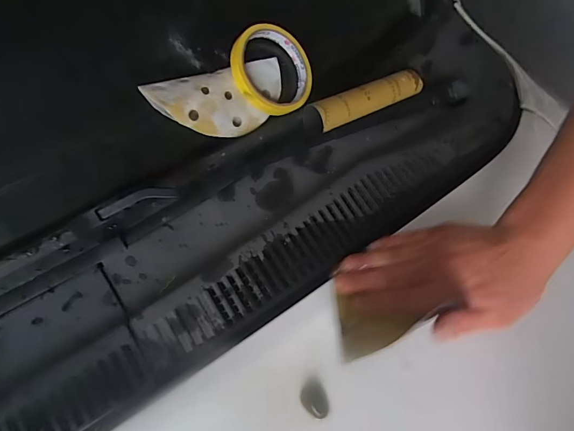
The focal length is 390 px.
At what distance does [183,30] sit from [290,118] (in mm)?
137

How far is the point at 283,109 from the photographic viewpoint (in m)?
0.412

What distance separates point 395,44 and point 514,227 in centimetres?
30.0

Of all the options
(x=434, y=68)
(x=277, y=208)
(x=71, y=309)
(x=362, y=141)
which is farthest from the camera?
(x=434, y=68)

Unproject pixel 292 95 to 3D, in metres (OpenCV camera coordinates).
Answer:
(0.007, -0.133, 0.431)

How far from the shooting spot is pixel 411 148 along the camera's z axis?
0.443 m

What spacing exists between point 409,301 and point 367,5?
0.441m

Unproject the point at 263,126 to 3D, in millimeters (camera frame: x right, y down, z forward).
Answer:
(-24, -94, 413)

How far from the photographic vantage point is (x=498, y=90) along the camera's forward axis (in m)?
0.515

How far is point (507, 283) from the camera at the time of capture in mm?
317

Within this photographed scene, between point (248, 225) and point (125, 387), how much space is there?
17.3cm

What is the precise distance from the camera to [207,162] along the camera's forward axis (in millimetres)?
389

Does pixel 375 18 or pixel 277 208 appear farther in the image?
pixel 375 18

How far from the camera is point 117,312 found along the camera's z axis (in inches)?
13.65

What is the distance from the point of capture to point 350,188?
0.403 metres

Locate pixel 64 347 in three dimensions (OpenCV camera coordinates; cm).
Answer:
(-18.3, 10.9, 32.6)

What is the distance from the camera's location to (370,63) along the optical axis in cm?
49.1

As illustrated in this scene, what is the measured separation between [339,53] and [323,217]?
0.228m

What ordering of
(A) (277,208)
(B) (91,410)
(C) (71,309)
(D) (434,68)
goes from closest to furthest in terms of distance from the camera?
(B) (91,410), (C) (71,309), (A) (277,208), (D) (434,68)

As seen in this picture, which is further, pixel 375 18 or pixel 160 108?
pixel 375 18

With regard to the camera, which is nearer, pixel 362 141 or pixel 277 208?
pixel 277 208

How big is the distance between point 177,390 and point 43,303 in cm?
13.7

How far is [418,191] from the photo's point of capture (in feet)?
1.373
